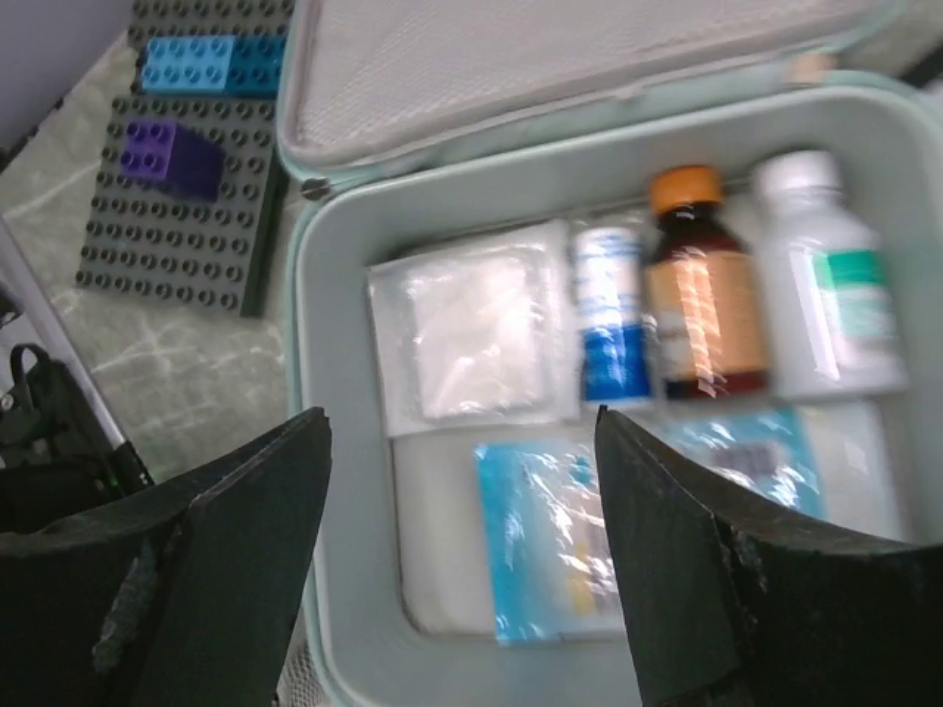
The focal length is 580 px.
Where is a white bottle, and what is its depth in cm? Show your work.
Location: (830, 310)
Opposite edges: (807, 152), (842, 395)
Size in pixels = sqrt((842 - 807)^2 + (395 - 152)^2) = 246 px
Actual size: about 9.9 cm
Depth = focal length * actual size / size in pixels = 580 * 9.9 / 246 = 23.3 cm
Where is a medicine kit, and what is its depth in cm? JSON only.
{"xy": [453, 125], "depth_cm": 22.3}
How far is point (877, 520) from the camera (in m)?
0.235
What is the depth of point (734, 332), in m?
0.230
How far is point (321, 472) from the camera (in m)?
0.139
